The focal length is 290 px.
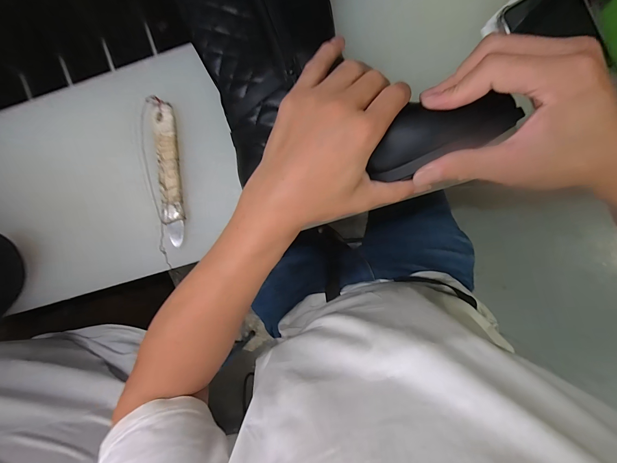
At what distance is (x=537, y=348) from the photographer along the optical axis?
113.4cm

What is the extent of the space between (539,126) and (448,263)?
1.172 feet

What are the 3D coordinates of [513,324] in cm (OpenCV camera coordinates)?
(83.4, 37.9, 118.2)

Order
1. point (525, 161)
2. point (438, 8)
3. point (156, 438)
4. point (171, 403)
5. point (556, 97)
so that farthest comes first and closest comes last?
point (438, 8) → point (171, 403) → point (156, 438) → point (525, 161) → point (556, 97)

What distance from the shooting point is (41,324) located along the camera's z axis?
0.469 metres

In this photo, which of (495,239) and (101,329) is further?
(495,239)

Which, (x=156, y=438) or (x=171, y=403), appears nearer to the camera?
(x=156, y=438)

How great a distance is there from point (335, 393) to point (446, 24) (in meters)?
0.445

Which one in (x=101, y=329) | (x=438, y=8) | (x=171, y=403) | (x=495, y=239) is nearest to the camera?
(x=171, y=403)

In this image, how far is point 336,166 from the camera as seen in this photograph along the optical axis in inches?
8.54

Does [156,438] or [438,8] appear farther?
[438,8]

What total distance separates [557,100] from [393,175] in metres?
0.114

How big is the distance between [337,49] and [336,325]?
0.286 meters

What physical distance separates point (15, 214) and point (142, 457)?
0.332 meters

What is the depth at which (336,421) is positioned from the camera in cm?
22.9

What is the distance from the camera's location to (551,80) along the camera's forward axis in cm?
18.0

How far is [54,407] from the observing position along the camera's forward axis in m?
0.367

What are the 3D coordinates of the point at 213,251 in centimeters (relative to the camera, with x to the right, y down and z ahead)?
(-8.7, 1.8, 26.6)

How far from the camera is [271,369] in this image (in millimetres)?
322

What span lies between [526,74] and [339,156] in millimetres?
128

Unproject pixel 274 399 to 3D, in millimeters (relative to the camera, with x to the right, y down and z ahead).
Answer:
(-33, 163, 283)

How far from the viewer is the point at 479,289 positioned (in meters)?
1.212

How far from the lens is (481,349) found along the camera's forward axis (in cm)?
24.4
